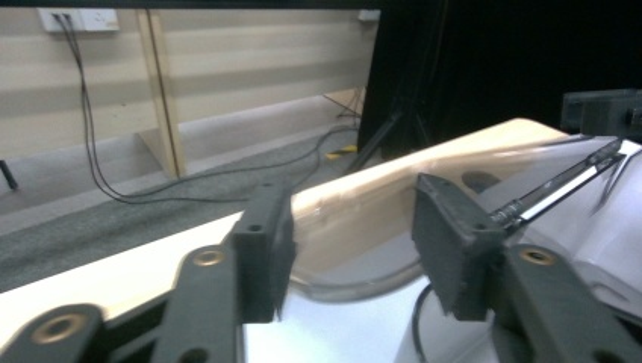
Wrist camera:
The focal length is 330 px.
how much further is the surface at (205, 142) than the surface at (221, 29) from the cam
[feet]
Approximately 1.5 ft.
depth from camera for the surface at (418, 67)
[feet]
Approximately 4.2 ft.
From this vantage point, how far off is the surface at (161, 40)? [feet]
Approximately 3.5 ft.
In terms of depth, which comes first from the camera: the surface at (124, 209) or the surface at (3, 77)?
The surface at (3, 77).
